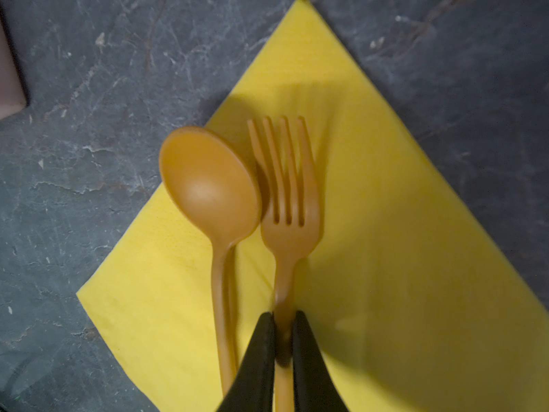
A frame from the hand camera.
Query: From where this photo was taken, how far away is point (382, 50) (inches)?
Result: Somewhere near 2.5 in.
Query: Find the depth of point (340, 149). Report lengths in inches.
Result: The depth is 2.9 in.
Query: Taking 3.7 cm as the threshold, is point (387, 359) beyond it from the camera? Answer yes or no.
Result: Yes
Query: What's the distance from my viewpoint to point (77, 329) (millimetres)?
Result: That's 181 mm.
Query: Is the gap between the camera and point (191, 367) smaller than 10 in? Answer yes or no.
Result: Yes
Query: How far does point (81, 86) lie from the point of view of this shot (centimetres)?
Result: 11.7 cm from the camera.
